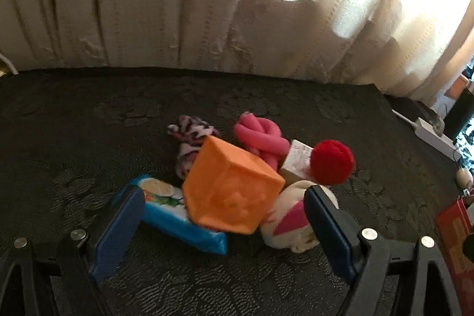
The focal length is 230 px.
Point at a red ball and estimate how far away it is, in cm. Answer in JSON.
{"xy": [331, 158], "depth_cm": 17.1}
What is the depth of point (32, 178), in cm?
17.3
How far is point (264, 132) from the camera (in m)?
0.22
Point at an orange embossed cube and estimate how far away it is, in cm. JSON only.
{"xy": [231, 188], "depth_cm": 14.9}
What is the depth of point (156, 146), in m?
0.24
